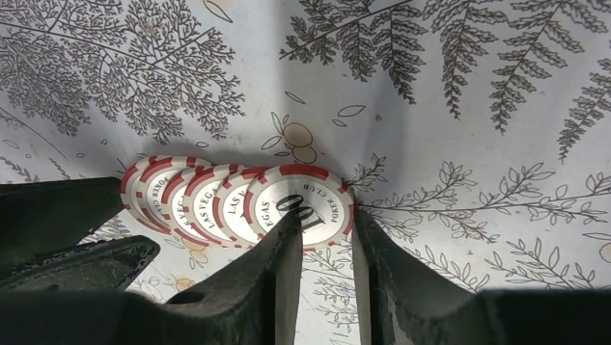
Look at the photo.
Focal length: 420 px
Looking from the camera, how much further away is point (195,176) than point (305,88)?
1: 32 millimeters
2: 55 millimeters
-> 1
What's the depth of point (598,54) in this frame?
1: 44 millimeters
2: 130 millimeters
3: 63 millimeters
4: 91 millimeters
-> 4
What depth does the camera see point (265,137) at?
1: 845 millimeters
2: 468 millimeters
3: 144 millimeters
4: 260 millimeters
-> 3
